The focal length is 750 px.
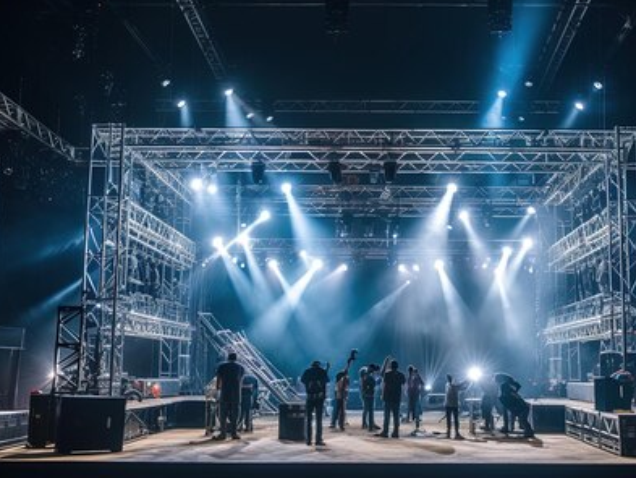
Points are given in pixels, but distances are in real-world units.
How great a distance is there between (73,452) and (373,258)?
65.7ft

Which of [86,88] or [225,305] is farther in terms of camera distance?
[225,305]

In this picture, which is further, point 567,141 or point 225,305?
point 225,305

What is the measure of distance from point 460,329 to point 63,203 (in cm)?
1727

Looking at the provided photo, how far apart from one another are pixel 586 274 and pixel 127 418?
15.3 meters

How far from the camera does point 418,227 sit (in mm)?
30762

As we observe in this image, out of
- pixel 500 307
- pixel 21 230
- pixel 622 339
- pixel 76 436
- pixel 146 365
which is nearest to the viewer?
pixel 76 436

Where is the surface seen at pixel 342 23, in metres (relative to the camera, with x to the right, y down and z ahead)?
(0.45, -3.95, 13.68)

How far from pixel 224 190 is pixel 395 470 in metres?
17.6

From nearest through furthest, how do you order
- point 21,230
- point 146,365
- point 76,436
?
point 76,436, point 21,230, point 146,365

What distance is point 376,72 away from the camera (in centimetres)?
2084

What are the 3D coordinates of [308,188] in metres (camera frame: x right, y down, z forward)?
(-0.32, -1.74, 25.98)

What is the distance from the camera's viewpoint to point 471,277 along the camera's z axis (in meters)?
32.0

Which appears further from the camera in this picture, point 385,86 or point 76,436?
point 385,86

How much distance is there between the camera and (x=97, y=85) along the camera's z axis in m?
19.4

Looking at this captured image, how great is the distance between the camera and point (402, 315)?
32691 mm

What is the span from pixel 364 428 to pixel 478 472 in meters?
7.42

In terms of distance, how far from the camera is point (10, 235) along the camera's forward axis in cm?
2130

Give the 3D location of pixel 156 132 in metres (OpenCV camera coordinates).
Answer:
(-4.35, -2.88, 20.53)

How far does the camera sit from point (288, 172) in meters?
25.2

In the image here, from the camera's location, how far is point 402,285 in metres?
32.8

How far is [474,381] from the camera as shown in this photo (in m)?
23.9

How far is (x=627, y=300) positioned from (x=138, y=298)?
13.2 meters
